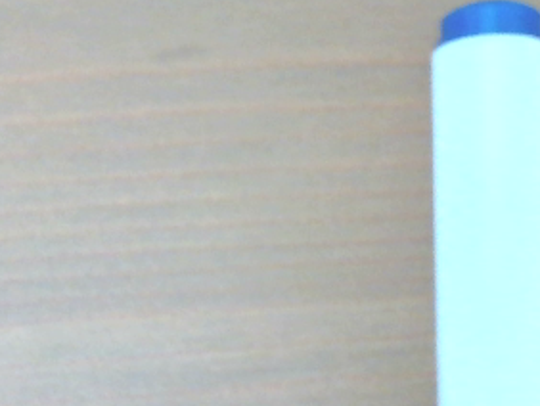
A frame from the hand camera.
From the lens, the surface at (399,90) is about 163 mm away.
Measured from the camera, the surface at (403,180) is 161 mm away.
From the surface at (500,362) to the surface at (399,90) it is 42 mm.
